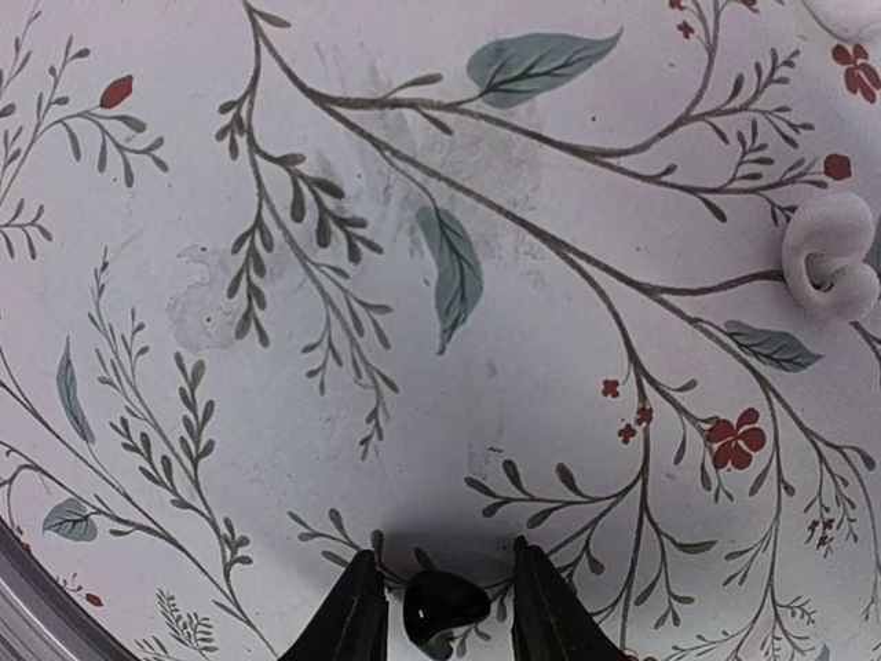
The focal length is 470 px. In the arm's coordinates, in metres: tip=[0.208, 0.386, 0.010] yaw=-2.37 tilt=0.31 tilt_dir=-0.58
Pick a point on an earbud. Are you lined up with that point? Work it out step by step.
Earbud: pixel (445, 605)
Where the gripper would land: (448, 568)
Error right in the image ≈ -0.001 m
Error up in the image ≈ -0.008 m
Image right, in the arm's axes = (cos(yaw), sin(yaw)) = (cos(-2.37), sin(-2.37)) = (-0.717, -0.697)
Image up, in the arm's axes = (-sin(yaw), cos(yaw)) = (0.697, -0.717)
Move = error right × image right + error up × image up = -0.001 × (-0.717, -0.697) + (-0.008) × (0.697, -0.717) = (-0.005, 0.006) m
New position = tip + move = (0.208, 0.386) + (-0.005, 0.006) = (0.203, 0.392) m
Distance to move = √((-0.005)² + 0.006²) = 0.008 m
Lined up (within 0.02 m)? 0.008 < 0.02, so yes
